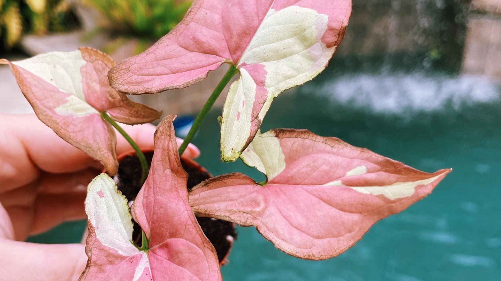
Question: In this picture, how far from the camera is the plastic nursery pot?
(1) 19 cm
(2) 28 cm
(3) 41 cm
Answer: (2) 28 cm

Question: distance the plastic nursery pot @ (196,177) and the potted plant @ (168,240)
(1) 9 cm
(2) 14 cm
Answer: (1) 9 cm

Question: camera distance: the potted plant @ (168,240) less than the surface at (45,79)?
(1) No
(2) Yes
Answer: (2) Yes

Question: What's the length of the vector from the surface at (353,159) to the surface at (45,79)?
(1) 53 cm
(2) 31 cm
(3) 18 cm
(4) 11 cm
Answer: (4) 11 cm

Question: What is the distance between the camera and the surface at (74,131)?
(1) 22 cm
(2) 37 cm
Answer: (1) 22 cm

